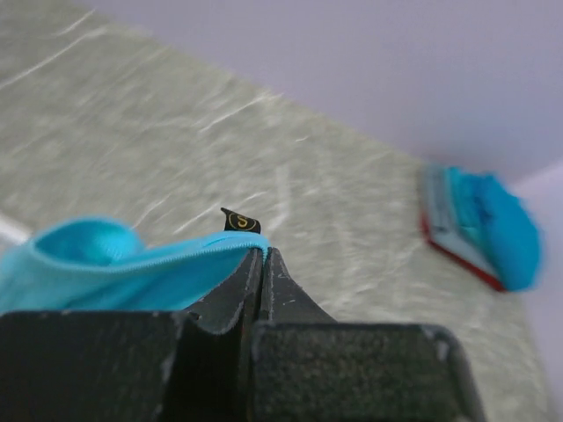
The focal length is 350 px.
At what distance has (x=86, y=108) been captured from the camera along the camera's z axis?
17.91 inches

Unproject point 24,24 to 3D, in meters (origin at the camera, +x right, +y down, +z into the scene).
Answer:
(-0.347, -0.257, 0.463)

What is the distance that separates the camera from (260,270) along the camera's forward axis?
0.116 metres

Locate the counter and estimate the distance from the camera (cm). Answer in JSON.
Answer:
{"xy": [175, 132], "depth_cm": 50.9}

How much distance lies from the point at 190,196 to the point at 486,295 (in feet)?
2.108

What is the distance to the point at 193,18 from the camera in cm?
54.5

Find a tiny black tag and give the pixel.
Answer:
(241, 221)

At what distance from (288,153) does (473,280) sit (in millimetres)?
479

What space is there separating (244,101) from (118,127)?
0.226m

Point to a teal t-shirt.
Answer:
(113, 264)

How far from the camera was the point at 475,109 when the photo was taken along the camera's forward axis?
0.693 meters

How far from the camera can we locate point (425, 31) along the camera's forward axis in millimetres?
554

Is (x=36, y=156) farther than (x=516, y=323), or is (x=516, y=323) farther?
(x=516, y=323)

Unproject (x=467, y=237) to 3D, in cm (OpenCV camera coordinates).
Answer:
(36.4, 4.8, 66.4)

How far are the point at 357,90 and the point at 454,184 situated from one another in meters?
0.282

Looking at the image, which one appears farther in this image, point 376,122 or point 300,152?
point 376,122

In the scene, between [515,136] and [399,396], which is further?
[515,136]

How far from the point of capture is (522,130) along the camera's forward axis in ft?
2.427

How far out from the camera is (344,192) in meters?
0.634

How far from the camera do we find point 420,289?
0.626 m
